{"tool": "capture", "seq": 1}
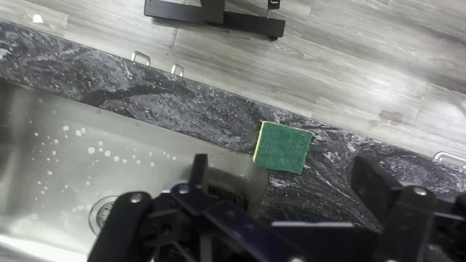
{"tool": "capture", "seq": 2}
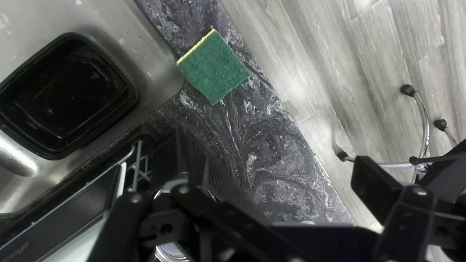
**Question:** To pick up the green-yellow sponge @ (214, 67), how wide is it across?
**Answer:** 7 cm.

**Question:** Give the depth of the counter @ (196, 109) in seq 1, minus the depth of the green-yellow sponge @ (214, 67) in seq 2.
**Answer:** 6 cm.

